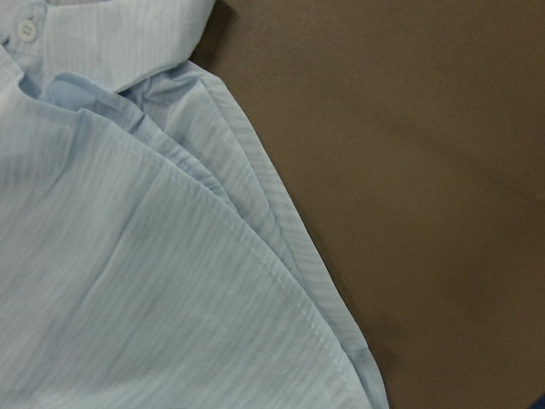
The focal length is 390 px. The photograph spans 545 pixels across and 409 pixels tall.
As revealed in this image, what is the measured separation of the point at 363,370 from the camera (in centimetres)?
17.7

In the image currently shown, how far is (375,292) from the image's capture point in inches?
7.01

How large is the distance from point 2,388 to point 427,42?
283mm

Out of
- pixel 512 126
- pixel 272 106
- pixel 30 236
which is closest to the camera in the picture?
pixel 512 126

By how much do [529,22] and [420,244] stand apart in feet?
0.337

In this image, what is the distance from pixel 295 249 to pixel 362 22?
109 mm

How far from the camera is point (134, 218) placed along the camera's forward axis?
199 mm

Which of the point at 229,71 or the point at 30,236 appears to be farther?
the point at 30,236

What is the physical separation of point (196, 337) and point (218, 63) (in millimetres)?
137

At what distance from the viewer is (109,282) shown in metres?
0.202

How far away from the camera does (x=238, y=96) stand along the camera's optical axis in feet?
0.642

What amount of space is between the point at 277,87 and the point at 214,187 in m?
0.058

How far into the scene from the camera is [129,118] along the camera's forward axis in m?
0.201

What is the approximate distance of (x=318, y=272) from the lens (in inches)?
7.15

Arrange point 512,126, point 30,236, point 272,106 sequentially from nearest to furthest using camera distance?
1. point 512,126
2. point 272,106
3. point 30,236

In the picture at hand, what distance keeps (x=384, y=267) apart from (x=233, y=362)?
0.084 metres

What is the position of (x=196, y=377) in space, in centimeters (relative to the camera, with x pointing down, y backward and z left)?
(8.4, -19.1, 3.8)

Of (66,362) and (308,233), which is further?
(66,362)

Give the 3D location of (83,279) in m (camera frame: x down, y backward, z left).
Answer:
(0.040, -0.206, 0.100)

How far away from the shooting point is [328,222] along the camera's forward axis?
0.603ft

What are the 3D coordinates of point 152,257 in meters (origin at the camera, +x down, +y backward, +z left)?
(0.027, -0.197, 0.061)

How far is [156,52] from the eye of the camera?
0.194m

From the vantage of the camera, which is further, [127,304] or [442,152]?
[127,304]
